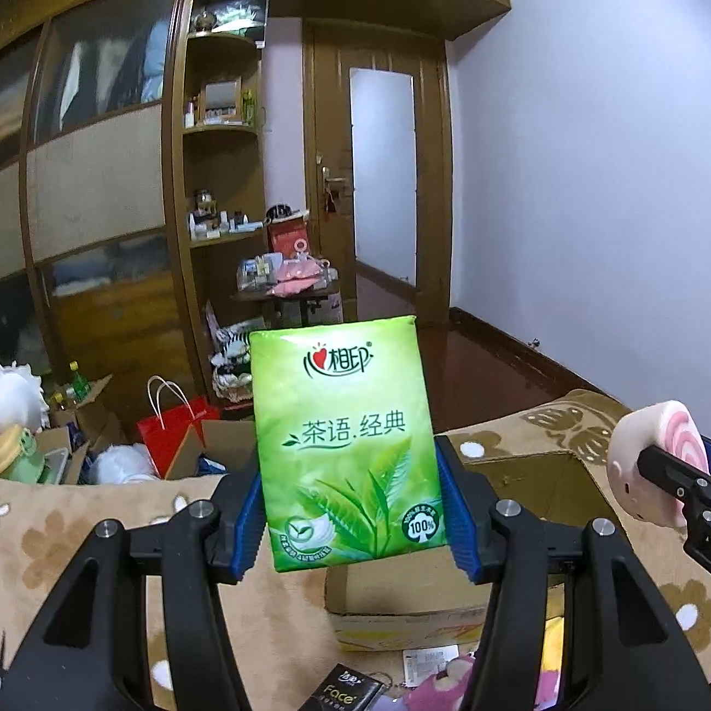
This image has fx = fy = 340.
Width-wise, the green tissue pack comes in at 4.9 centimetres.
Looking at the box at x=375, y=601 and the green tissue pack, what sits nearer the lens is the green tissue pack.
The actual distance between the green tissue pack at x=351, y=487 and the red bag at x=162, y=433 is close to 84.7 centimetres.
